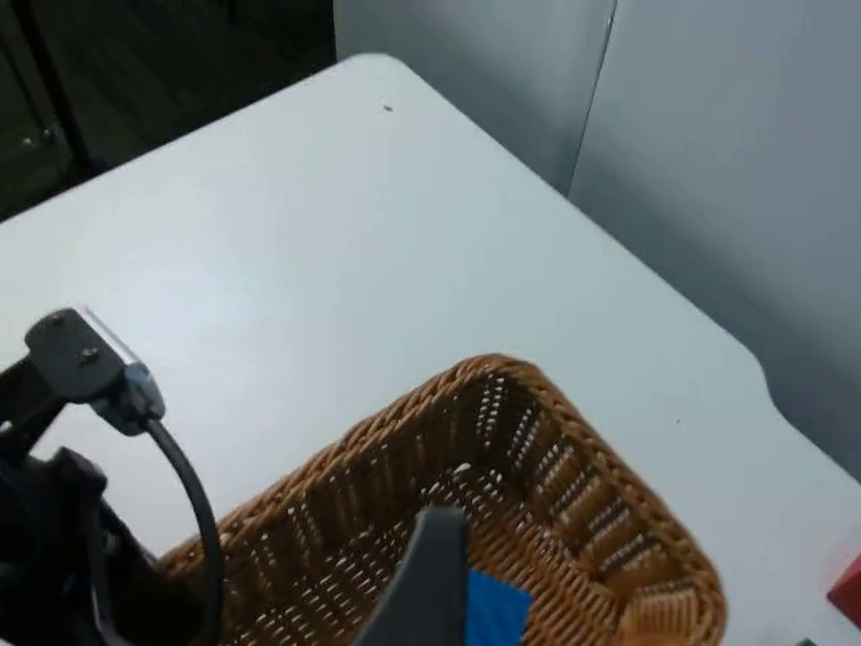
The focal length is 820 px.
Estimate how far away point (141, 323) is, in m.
0.635
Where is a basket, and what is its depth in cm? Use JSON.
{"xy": [565, 470], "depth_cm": 49.9}
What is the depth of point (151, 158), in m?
0.735
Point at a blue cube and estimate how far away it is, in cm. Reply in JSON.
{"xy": [491, 606], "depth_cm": 37.2}
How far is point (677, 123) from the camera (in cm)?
66.3
